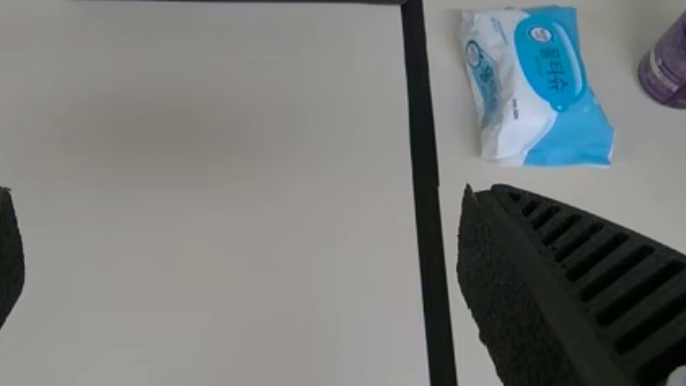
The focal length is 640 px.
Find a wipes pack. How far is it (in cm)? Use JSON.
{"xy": [543, 119], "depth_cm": 43.8}
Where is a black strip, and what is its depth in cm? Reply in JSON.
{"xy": [417, 67], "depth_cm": 51.5}
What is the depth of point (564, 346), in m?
0.07
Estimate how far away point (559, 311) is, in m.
0.08
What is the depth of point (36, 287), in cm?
43.6
